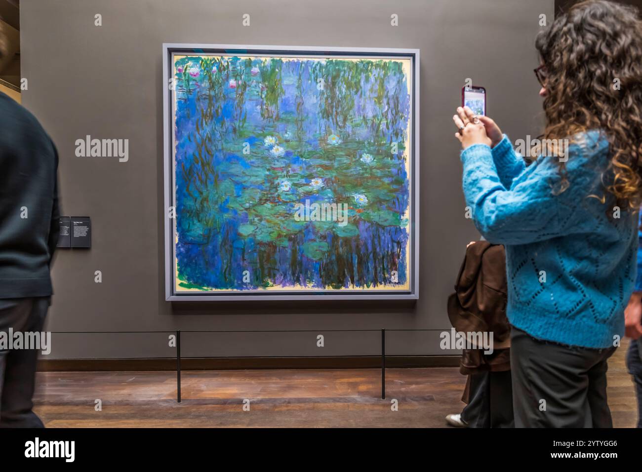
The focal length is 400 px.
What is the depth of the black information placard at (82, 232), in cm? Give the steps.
Edges: (81, 216), (80, 249)
Real size ≈ 32.0 cm
Size in the image = √((81 - 80)² + (249 - 216)²) = 33 px
Depth = focal length × real size / size in the image = 400 × 32.0 / 33 = 387.9 cm
